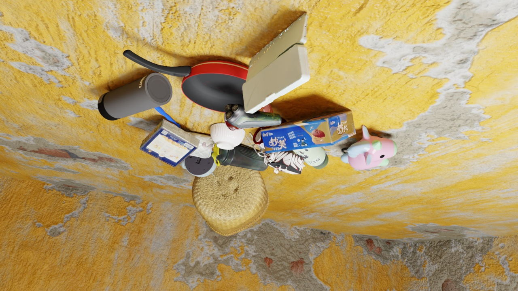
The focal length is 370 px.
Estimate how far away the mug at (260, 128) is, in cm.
112.1
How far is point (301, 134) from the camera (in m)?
0.96
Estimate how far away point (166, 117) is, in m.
1.17
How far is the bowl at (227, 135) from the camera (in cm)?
123.5
